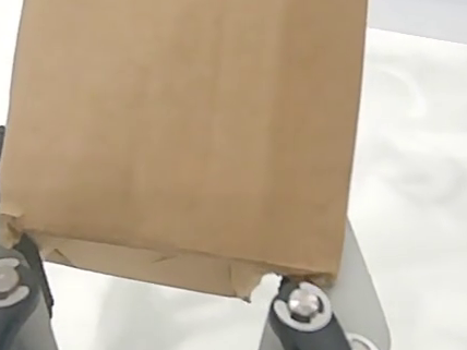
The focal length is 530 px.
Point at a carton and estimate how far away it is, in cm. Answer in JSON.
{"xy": [189, 63], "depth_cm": 9.5}
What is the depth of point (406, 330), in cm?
28.9
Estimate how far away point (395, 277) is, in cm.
31.6
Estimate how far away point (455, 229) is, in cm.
34.7
